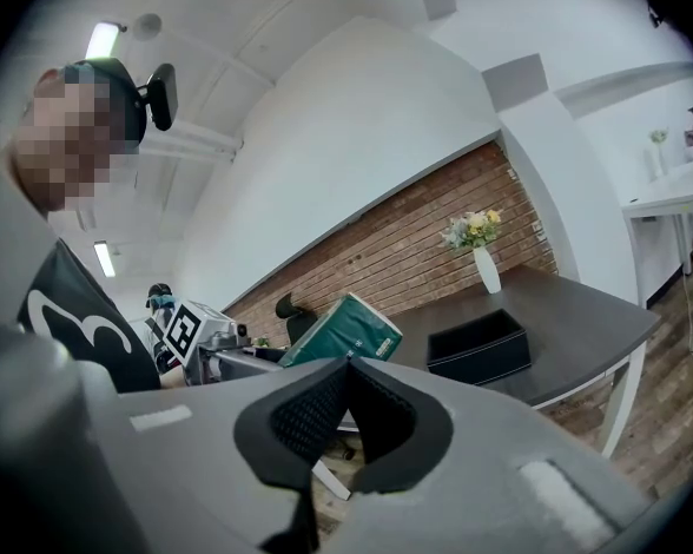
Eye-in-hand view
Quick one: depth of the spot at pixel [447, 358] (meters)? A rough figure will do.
Approximately 0.30 m.
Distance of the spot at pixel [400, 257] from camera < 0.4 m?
no
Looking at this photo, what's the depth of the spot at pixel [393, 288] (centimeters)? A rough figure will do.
106 cm.
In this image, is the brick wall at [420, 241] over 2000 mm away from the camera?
no
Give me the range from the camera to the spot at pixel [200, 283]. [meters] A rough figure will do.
The spot at pixel [200, 283] sits about 2.29 m away.
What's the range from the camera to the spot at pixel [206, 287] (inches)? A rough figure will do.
Somewhere near 86 in.
